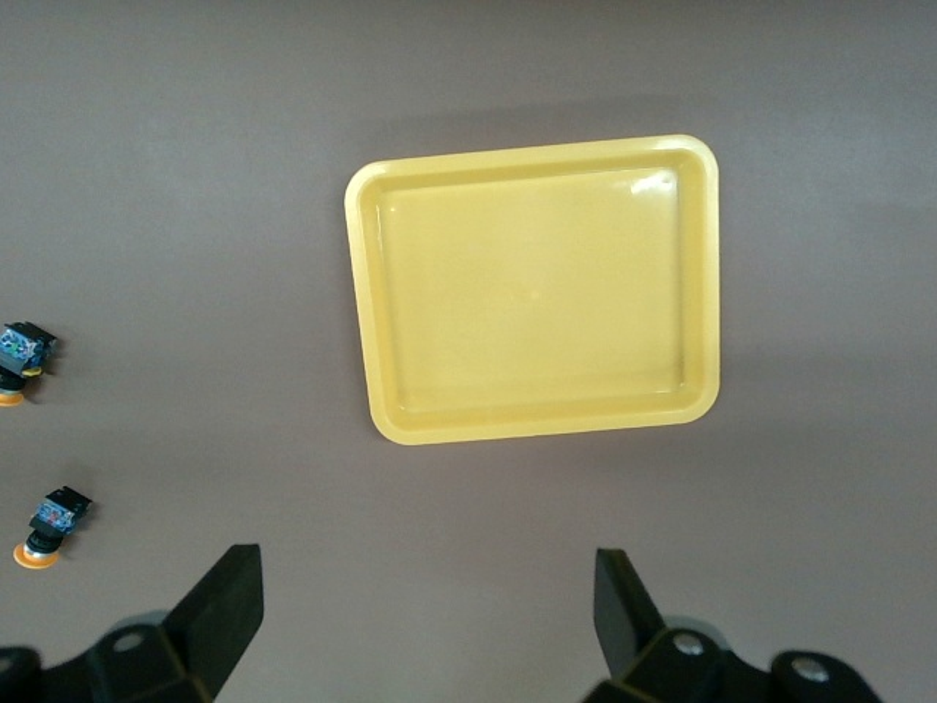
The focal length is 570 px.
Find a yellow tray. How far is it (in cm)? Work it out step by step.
Pixel: (538, 284)
Endpoints: (358, 305), (718, 275)
Span in the image = sqrt((718 - 358)**2 + (305 - 275)**2) = 361 px
Actual span ~ 33.0 cm
Distance from the camera = focal length * actual span / span in the image = 570 * 33.0 / 361 = 52.1 cm
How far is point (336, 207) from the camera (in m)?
0.533
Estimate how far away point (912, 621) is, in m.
0.601
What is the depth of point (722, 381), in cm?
55.7
